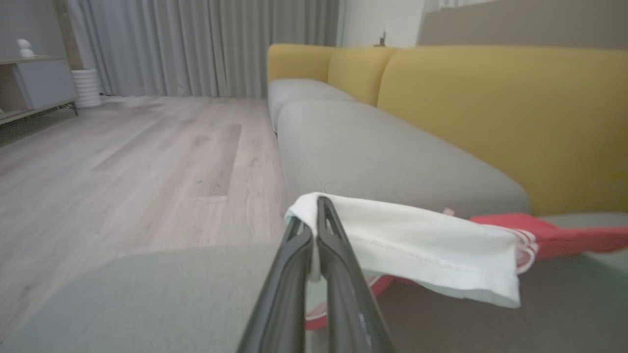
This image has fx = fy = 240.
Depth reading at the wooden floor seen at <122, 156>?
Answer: Around 139.5 centimetres.
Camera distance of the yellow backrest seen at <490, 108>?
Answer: Around 74.7 centimetres.
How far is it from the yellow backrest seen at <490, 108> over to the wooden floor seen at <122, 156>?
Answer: Around 182.3 centimetres.
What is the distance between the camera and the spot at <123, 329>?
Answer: Around 21.1 centimetres.
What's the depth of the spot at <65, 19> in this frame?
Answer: Around 201.3 centimetres.
